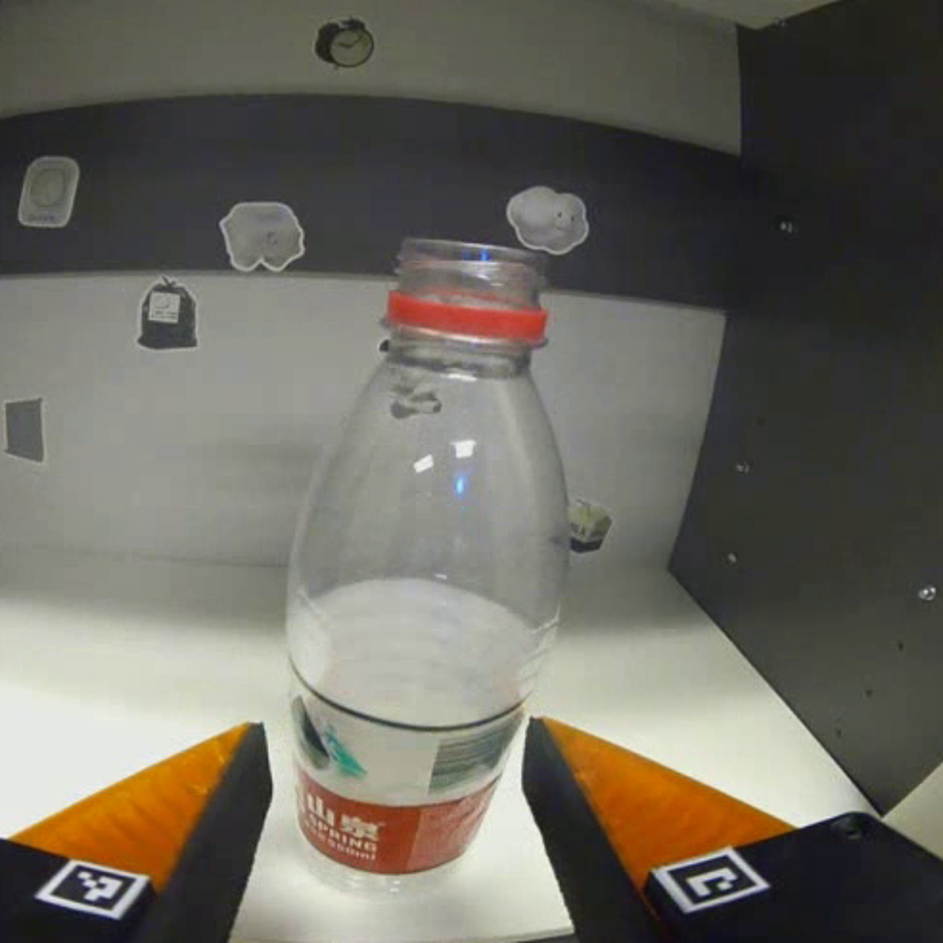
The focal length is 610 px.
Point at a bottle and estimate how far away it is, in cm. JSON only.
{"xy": [430, 551], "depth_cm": 10.0}
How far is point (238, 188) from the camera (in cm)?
31.4
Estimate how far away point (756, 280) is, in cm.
31.5
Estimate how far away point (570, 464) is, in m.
0.382
